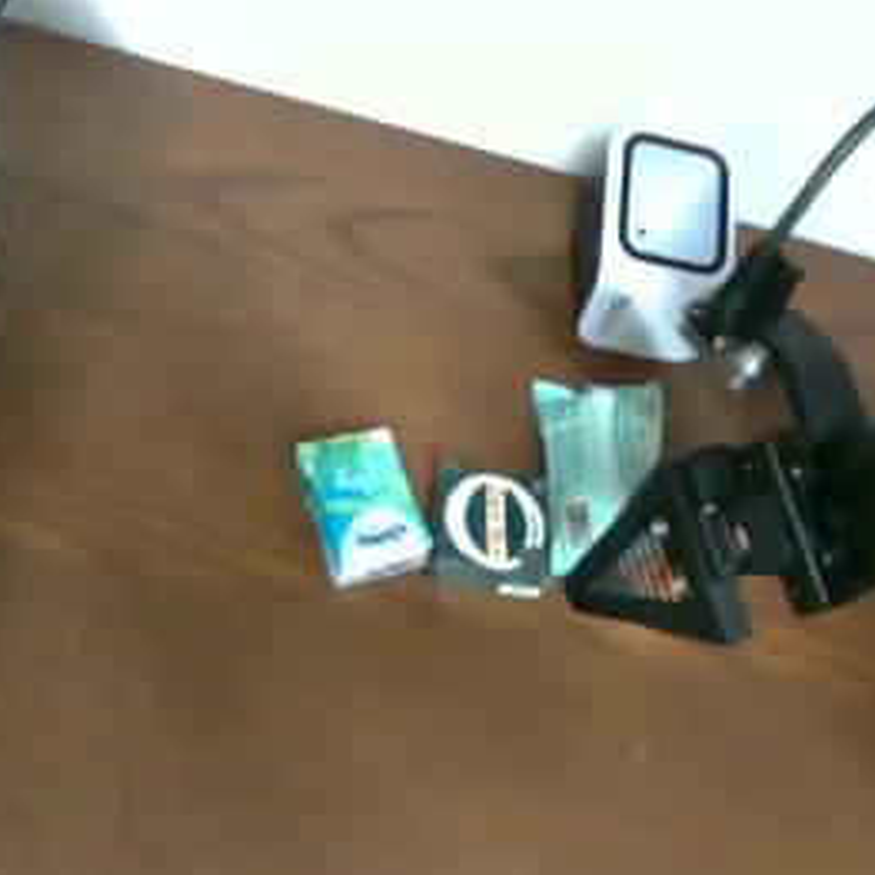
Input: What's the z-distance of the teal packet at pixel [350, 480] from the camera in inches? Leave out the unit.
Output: 21.9
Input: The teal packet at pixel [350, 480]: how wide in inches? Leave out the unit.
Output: 2.0
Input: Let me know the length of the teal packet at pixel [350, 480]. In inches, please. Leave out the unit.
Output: 3.0
